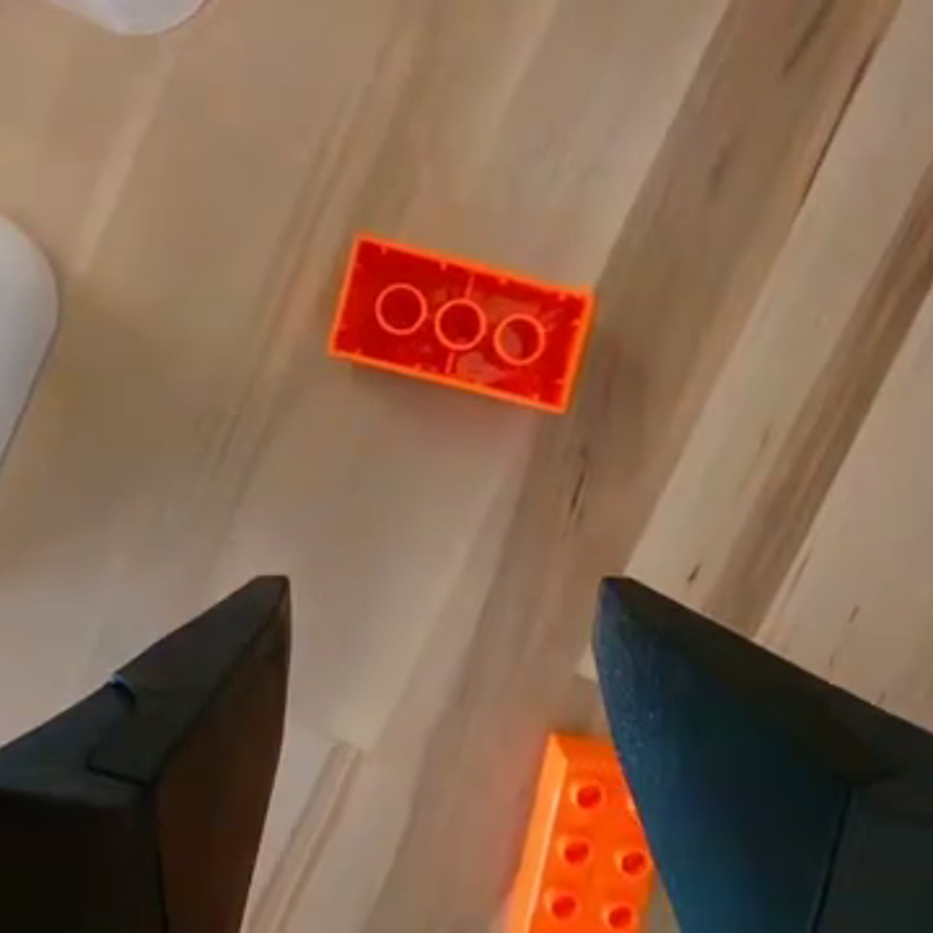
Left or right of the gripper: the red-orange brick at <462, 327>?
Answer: Right.
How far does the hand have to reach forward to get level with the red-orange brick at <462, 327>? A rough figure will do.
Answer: 5in.
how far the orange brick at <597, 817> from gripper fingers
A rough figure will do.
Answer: 6in.
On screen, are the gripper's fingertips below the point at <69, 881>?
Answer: No.
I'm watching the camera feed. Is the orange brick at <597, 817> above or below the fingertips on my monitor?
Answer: Below.
